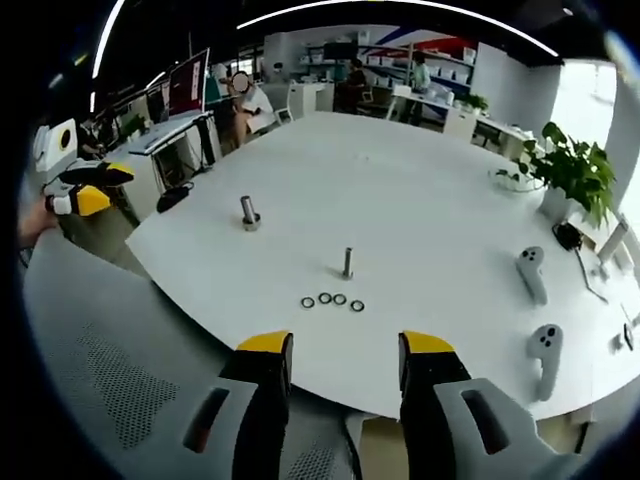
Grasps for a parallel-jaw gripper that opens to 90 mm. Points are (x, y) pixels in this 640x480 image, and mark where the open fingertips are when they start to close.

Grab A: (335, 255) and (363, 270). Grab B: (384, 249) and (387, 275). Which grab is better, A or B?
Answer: A

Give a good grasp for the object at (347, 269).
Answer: [[329, 262], [367, 266]]

